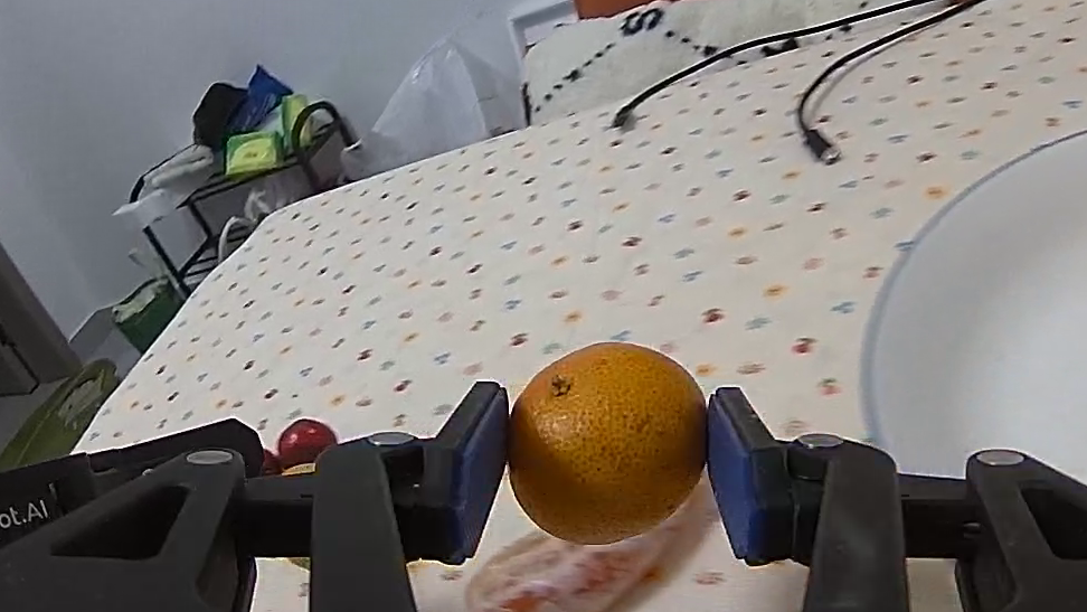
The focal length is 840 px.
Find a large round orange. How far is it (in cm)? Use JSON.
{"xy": [610, 425], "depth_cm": 12.5}
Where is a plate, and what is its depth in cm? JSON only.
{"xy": [1020, 325], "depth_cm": 23.7}
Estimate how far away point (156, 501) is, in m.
0.08
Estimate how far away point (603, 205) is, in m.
0.43
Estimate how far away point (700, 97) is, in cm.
50.7
